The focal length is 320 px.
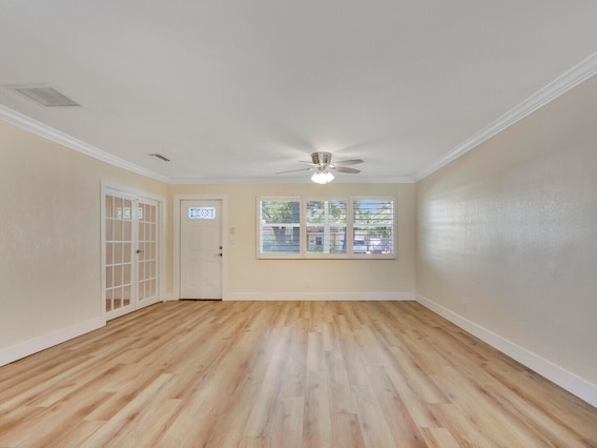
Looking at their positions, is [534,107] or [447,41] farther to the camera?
[534,107]

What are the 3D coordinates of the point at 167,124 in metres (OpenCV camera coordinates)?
(-1.37, -1.04, 3.39)

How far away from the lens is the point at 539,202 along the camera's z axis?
110 inches

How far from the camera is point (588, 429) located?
6.44 feet

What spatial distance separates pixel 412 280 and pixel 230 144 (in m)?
4.31

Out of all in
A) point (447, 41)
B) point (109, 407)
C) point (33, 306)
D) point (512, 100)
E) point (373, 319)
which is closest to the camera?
point (447, 41)

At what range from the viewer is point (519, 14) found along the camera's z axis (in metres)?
1.71

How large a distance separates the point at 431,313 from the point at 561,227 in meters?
2.92

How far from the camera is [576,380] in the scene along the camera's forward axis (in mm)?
2377

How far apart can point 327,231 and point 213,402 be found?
14.1 feet

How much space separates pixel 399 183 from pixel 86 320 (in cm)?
558

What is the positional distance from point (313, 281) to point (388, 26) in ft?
16.4

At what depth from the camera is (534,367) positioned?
2824 millimetres

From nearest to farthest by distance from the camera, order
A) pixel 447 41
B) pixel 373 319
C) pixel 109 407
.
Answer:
pixel 447 41, pixel 109 407, pixel 373 319

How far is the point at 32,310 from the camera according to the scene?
3.41m

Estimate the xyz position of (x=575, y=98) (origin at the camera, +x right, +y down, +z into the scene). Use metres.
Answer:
(2.10, -0.95, 2.40)

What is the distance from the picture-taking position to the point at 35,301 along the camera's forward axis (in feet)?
11.3

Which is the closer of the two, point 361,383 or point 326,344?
point 361,383

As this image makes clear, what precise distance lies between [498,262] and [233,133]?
3.21 m

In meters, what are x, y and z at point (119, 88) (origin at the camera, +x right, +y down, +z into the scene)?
(-1.42, -1.07, 2.58)

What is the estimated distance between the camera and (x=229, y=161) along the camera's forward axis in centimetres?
497

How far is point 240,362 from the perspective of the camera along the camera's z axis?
3.13 metres

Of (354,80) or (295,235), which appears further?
(295,235)
